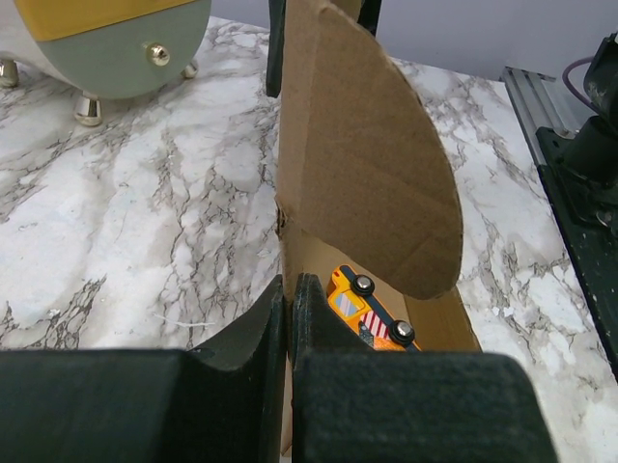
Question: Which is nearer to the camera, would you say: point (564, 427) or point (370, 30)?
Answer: The nearer one is point (564, 427).

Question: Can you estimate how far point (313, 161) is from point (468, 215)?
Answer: Straight line: 31.0 centimetres.

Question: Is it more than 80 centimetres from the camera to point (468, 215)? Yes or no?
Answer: No.

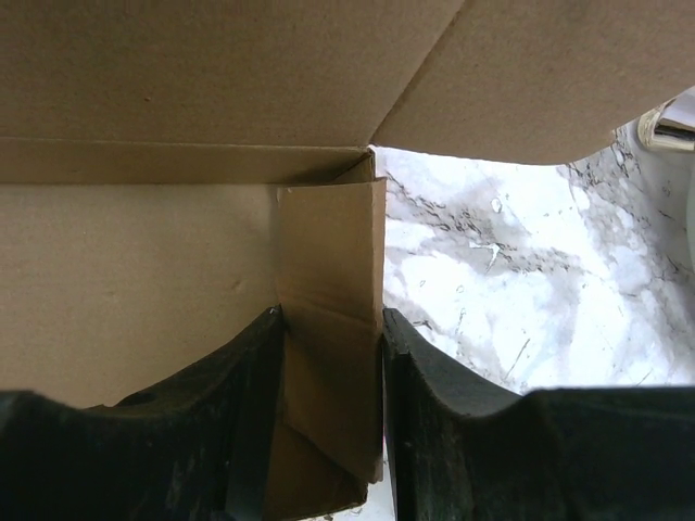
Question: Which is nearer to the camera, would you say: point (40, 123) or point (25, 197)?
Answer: The nearer one is point (40, 123).

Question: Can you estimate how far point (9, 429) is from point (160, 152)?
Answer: Straight line: 9.2 centimetres.

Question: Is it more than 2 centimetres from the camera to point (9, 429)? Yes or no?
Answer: Yes.

